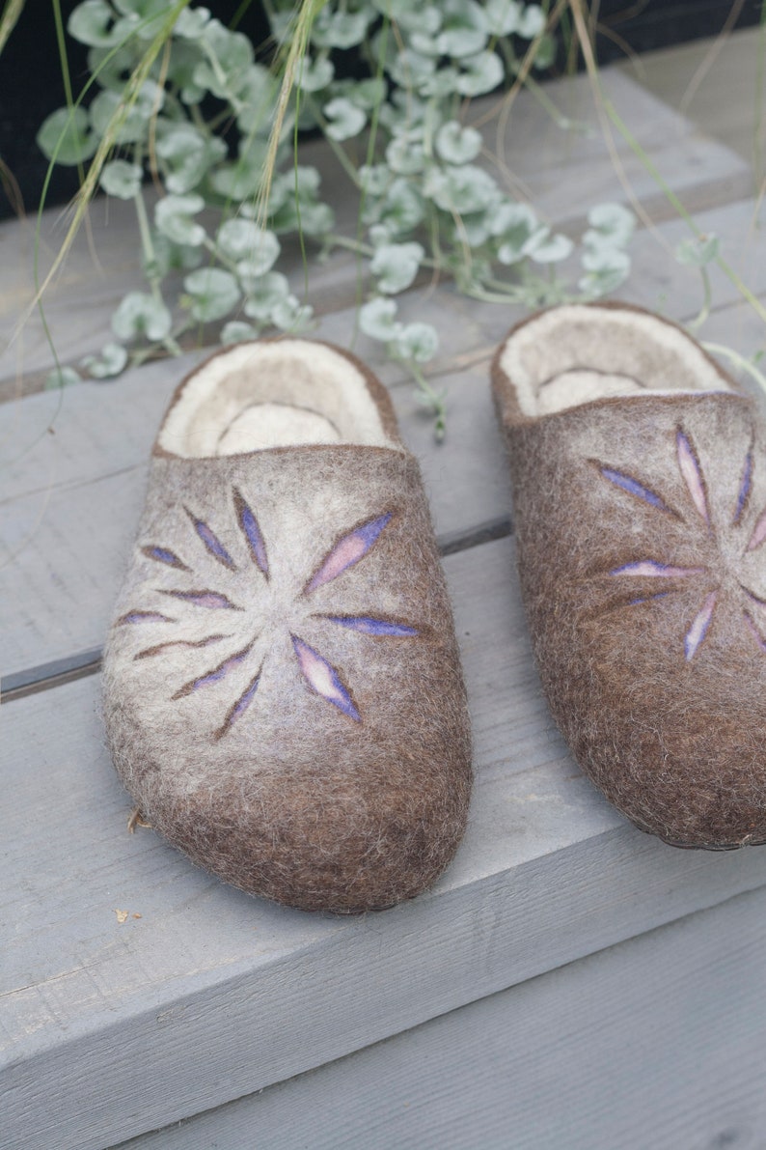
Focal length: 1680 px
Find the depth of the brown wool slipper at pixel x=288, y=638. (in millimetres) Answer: 529 millimetres
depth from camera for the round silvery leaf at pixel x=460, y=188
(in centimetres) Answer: 72 centimetres
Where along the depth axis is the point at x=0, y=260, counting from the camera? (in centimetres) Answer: 78 centimetres
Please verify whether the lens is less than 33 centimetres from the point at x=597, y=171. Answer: no
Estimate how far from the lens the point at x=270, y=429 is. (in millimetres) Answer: 637 millimetres
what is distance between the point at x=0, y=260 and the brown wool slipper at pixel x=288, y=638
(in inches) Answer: 13 inches
